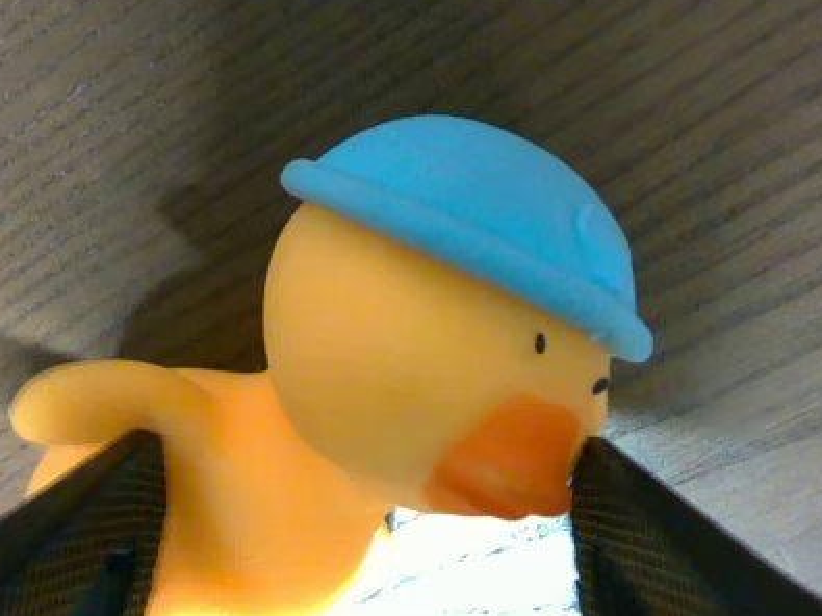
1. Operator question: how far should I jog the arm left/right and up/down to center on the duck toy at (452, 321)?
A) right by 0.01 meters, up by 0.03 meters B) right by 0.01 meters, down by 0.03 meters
A)
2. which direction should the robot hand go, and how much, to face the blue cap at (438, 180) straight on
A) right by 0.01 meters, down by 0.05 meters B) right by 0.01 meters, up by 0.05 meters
B)
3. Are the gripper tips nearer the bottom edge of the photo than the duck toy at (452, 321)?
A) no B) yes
B)
